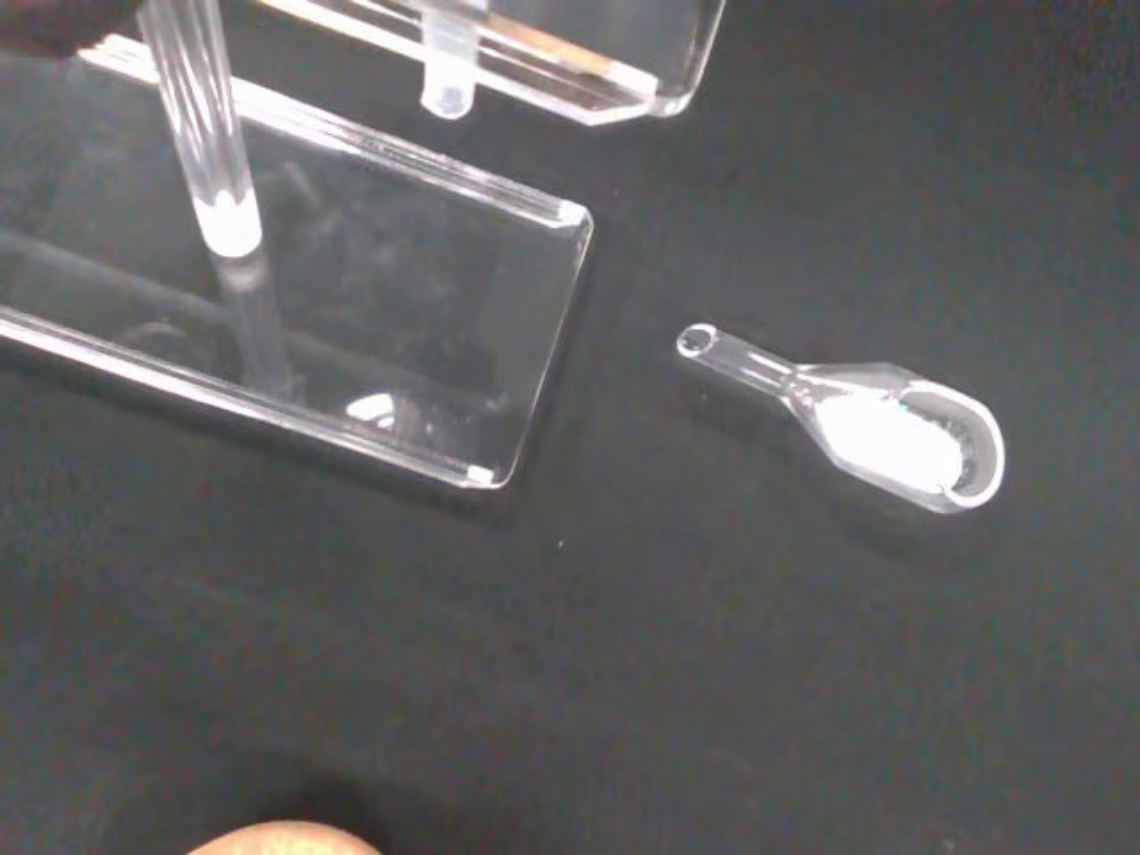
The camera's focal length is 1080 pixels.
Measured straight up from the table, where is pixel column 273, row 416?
0.0 centimeters.
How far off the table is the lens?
31.0 centimeters.
